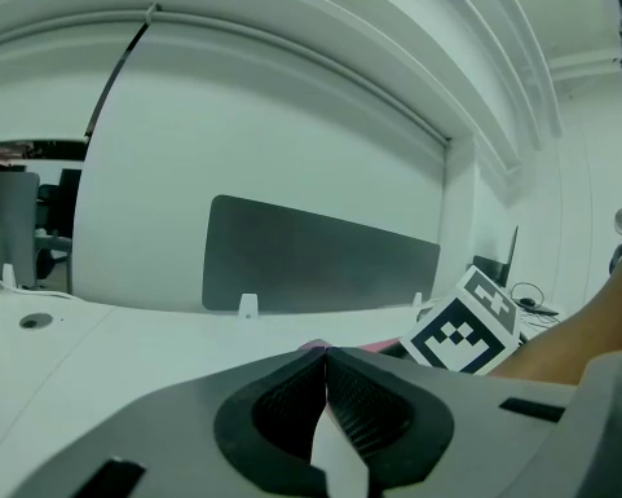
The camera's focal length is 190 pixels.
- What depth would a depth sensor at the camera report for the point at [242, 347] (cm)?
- about 29.6 cm
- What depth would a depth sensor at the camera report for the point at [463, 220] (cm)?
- about 97.9 cm
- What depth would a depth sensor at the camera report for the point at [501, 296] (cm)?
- about 12.0 cm
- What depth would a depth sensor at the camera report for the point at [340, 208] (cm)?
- about 79.8 cm
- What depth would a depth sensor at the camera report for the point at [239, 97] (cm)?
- about 58.2 cm
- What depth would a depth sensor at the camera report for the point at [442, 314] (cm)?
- about 11.9 cm
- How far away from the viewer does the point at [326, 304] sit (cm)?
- about 48.8 cm
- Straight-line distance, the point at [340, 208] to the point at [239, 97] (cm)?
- about 57.6 cm
